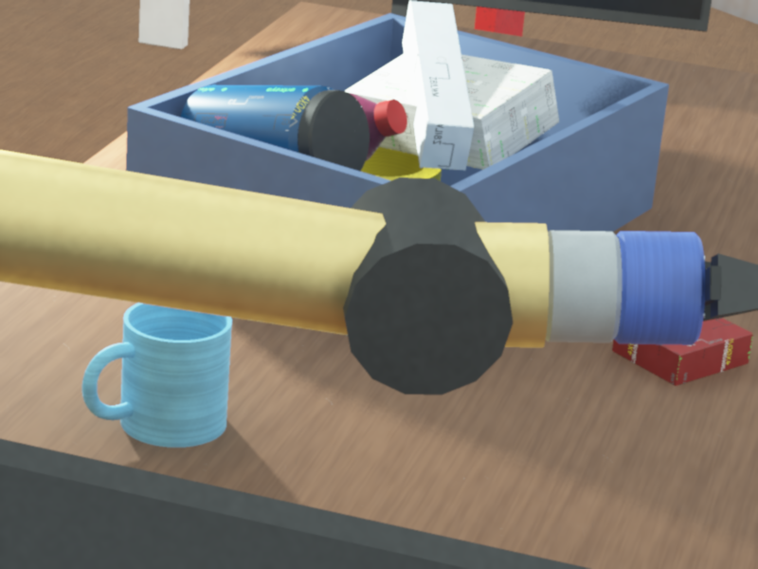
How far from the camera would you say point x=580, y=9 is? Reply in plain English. Roughly 2.07m.
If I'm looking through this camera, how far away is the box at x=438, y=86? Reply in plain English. Roughly 1.77m from the viewpoint.
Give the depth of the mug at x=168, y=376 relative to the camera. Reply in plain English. Estimated at 1.39m.
